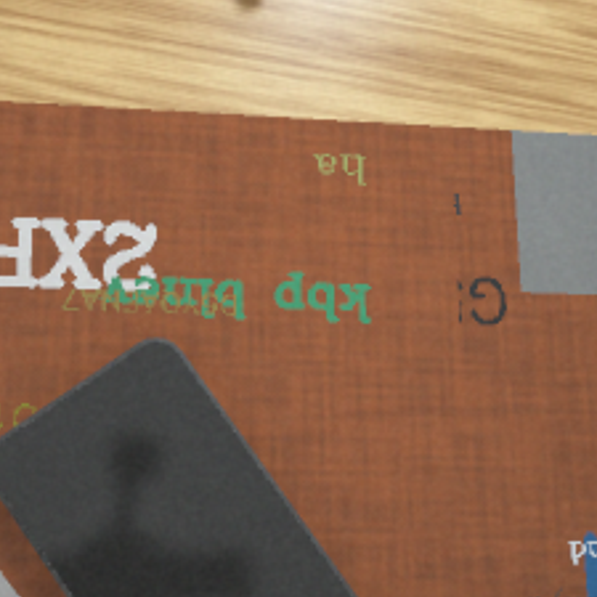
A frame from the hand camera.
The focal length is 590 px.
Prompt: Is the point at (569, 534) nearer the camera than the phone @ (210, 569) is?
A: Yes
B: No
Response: B

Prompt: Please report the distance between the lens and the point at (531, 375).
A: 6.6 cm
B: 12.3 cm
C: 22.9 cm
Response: C

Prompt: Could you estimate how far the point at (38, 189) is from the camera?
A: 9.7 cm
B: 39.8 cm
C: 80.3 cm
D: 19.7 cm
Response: D

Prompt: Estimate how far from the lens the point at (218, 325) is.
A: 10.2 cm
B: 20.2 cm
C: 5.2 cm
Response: B

